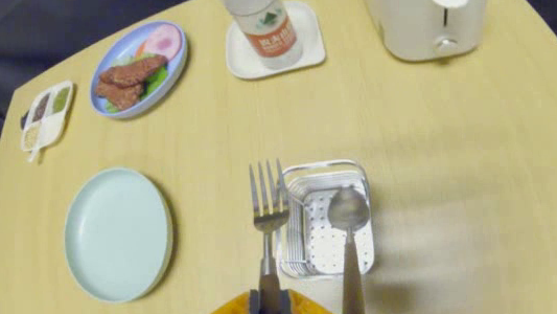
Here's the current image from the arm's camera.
Measure pixel column 83, row 68 to the pale plate at column 118, row 234, straight line. Use a full sentence.
The Euclidean distance from pixel column 83, row 68 to the pale plate at column 118, row 234 measures 17.8 inches.

Measure the tabletop at column 485, row 182 to pixel column 102, row 122, straight line. Use a full sentence.
The Euclidean distance from the tabletop at column 485, row 182 to pixel column 102, row 122 measures 22.9 inches.

Measure pixel column 412, row 41 to pixel column 275, row 34, straight line. Use a full sentence.
The Euclidean distance from pixel column 412, row 41 to pixel column 275, row 34 measures 6.2 inches.

Measure pixel column 426, row 212 to pixel column 251, row 153, straight line. Use a full sentence.
The Euclidean distance from pixel column 426, row 212 to pixel column 251, row 153 measures 8.7 inches.

For pixel column 17, row 113 and the tabletop at column 485, row 182, whose distance to the camera is larger? Use a full sentence.
Of pixel column 17, row 113 and the tabletop at column 485, row 182, the more remote from the camera is pixel column 17, row 113.

